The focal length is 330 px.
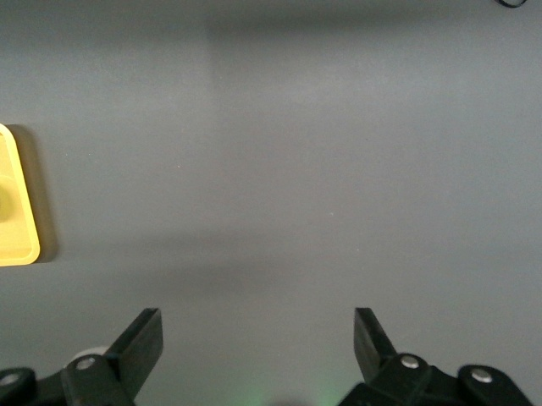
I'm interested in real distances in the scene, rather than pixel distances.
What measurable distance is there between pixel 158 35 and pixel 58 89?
0.677ft

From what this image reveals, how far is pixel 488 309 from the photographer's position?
64.4 cm

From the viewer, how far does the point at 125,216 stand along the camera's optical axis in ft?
2.041

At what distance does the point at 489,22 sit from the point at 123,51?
62.0 centimetres

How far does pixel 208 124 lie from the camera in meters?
0.583

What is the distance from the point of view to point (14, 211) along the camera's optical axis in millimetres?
618

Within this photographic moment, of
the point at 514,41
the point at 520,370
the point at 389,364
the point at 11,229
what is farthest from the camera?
the point at 520,370

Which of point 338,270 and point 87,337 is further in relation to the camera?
point 87,337

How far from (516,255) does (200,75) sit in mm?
674

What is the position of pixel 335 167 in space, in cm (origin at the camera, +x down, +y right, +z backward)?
(-6.6, 11.3, -59.4)

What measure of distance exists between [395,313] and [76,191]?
66.3 centimetres

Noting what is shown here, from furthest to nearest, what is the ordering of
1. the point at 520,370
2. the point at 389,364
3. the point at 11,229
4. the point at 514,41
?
1. the point at 520,370
2. the point at 11,229
3. the point at 514,41
4. the point at 389,364

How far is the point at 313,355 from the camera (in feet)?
2.213

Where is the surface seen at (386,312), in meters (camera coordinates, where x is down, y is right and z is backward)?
(0.216, 0.226, -0.650)

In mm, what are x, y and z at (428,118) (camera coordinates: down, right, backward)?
(-151, 274, -573)

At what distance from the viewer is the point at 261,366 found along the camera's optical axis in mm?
683

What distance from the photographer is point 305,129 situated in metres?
0.582

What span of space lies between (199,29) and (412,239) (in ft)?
1.764

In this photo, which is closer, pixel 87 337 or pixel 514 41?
pixel 514 41

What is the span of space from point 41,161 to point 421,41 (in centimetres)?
70.9

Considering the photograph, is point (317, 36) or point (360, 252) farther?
point (360, 252)

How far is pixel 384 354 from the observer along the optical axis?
11.3 cm

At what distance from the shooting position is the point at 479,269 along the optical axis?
0.627m
